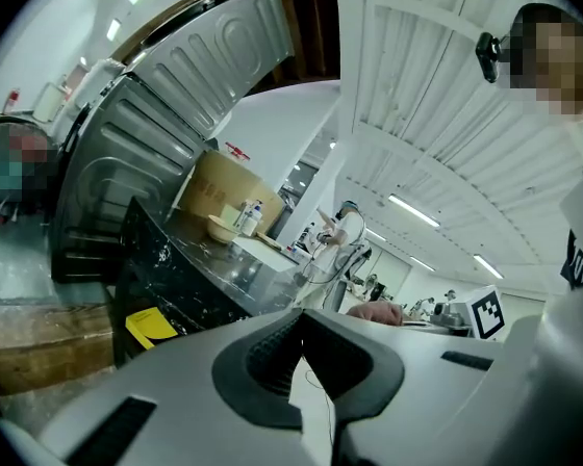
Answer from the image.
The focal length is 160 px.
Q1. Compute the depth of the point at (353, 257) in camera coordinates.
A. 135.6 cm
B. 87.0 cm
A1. A

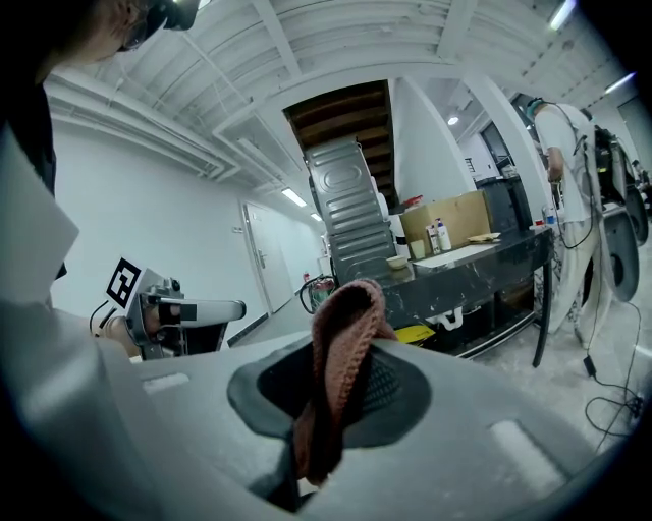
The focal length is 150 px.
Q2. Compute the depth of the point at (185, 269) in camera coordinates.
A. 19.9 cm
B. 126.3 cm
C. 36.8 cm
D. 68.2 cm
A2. B

